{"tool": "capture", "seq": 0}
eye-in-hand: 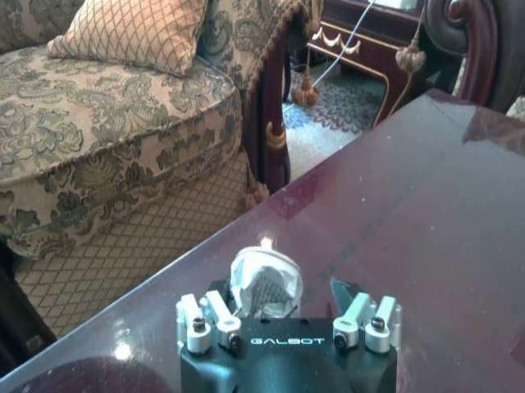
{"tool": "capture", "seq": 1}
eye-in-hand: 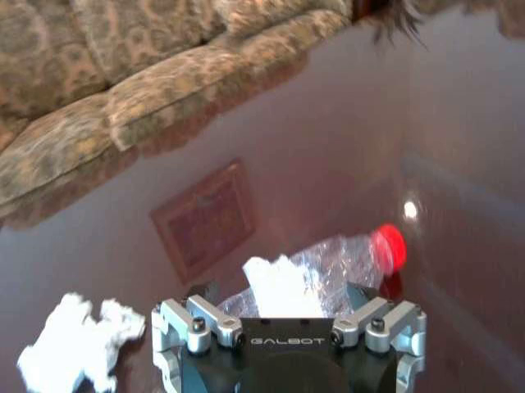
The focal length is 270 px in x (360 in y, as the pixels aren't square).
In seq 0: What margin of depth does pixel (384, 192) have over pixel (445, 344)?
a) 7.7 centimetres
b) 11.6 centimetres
b
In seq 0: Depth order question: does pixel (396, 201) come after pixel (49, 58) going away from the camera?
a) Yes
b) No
b
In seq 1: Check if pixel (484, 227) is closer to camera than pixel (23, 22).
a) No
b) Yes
b
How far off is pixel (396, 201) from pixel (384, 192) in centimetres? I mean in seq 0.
1.6 centimetres
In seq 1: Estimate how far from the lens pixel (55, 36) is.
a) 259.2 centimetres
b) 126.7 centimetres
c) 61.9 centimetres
b
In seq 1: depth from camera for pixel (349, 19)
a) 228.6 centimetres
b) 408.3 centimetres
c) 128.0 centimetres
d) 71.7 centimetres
c
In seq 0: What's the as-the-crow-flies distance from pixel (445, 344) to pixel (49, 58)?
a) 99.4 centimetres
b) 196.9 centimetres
a
